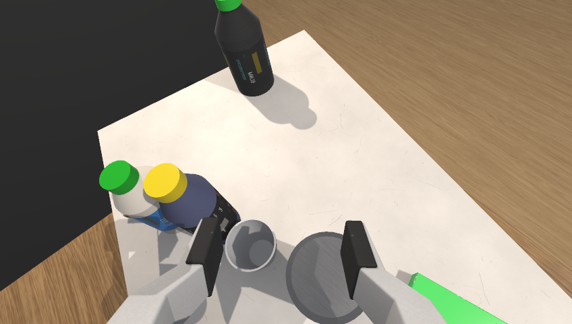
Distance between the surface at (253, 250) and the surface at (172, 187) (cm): 13.6
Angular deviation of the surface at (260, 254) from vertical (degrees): 90
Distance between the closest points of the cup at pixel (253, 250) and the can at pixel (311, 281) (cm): 3.0
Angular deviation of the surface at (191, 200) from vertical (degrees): 24
